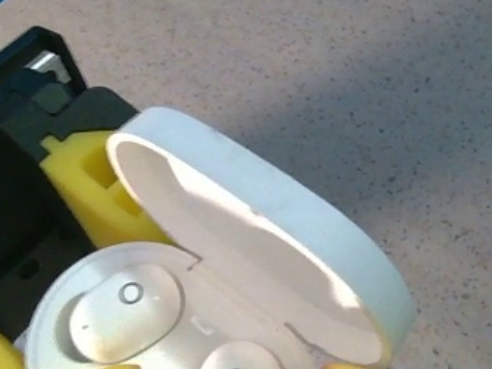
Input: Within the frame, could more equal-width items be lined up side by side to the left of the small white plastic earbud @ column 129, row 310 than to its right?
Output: no
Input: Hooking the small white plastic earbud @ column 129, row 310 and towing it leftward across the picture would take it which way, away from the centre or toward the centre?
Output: away from the centre
